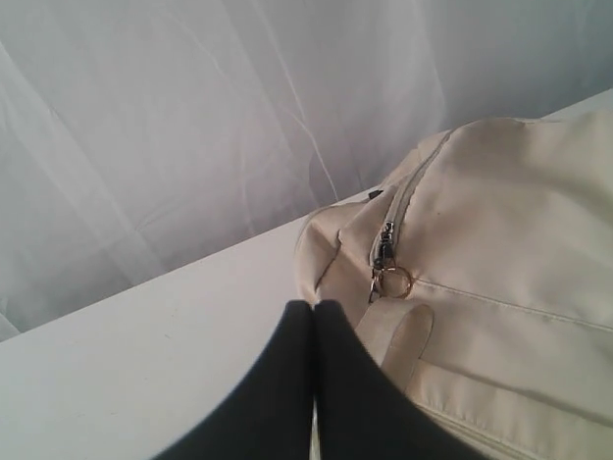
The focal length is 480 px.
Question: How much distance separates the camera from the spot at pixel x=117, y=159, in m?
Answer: Around 0.668 m.

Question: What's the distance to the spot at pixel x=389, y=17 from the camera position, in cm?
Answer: Around 64.2 cm.

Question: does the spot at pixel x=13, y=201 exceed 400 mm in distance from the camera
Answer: Yes.

